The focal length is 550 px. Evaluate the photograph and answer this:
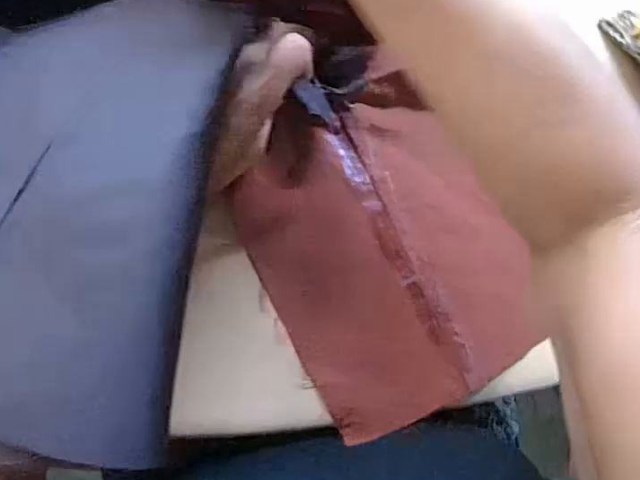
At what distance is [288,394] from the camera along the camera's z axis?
1.003 ft

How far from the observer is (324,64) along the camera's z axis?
310 mm

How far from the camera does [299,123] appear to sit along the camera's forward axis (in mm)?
317

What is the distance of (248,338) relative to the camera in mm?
304

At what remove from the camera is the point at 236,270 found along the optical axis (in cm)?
30.6

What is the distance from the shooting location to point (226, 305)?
303 mm

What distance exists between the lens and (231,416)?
0.300 metres

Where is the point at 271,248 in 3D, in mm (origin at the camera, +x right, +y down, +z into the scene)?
(-27, 5, 309)

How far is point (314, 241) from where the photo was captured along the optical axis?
312 millimetres

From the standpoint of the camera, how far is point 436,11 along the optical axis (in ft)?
0.610
